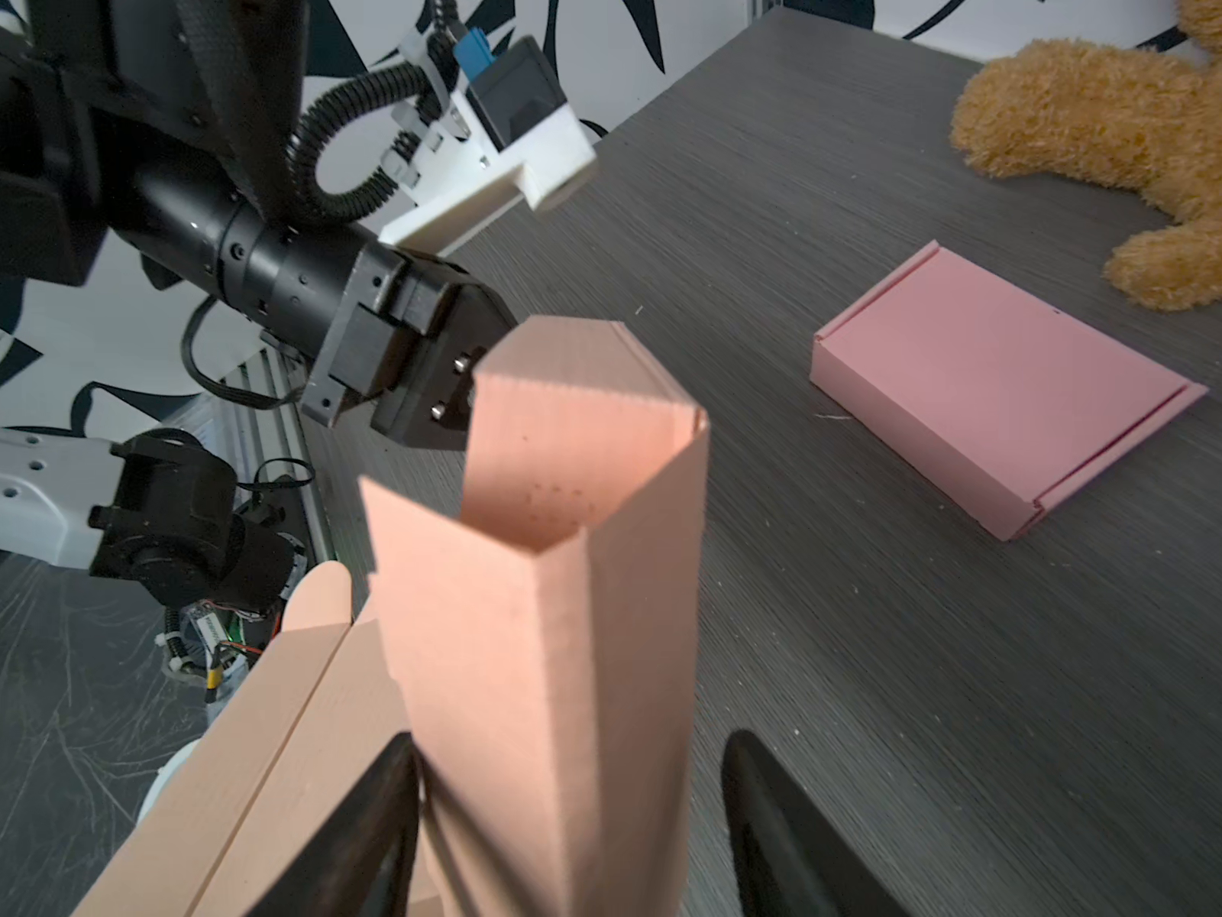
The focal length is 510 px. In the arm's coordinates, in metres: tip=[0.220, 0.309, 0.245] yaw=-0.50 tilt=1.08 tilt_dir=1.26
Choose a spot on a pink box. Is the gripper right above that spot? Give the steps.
Pink box: at (1002, 396)
Going straight down, the gripper lands at: (710, 796)
Gap right in the picture ≈ 0.190 m
Gap up in the picture ≈ 0.171 m
Picture right, in the arm's axes = (cos(yaw), sin(yaw)) = (cos(-0.50), sin(-0.50)) = (0.878, -0.479)
Picture up, in the arm's axes = (-sin(yaw), cos(yaw)) = (0.479, 0.878)
Move = gap right * picture right + gap up * picture up = 0.190 * (0.878, -0.479) + 0.171 * (0.479, 0.878) = (0.249, 0.059) m
New position = tip + move = (0.220, 0.309) + (0.249, 0.059) = (0.469, 0.368) m
Length of the move = sqrt(0.249^2 + 0.059^2) = 0.256 m
Lined up (within 0.02 m)? 0.256 >= 0.02, so no
